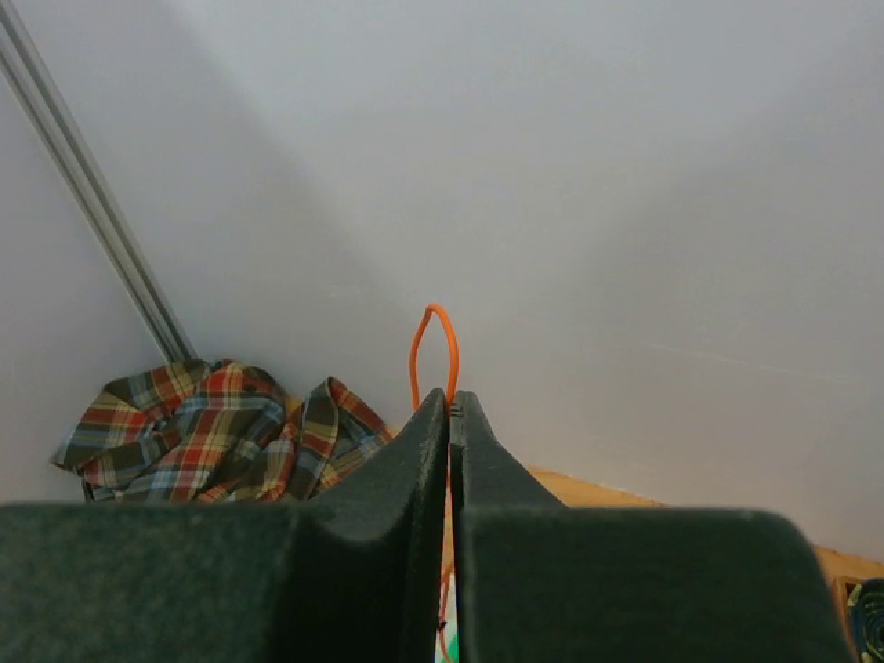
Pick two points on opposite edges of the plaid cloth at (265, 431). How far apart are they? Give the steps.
True size ≈ 41.4 cm
Edge pixels: (73, 431), (387, 431)
Size in the image = 387 − 73 = 314 px
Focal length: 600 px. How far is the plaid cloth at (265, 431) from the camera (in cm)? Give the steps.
Distance = focal length × true size / size in the image = 600 × 41.4 / 314 = 79.1 cm
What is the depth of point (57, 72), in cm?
64.9
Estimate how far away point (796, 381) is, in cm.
52.1
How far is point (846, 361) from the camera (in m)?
0.49
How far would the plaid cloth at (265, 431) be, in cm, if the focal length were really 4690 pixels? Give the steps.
Distance = focal length × true size / size in the image = 4690 × 41.4 / 314 = 618.4 cm
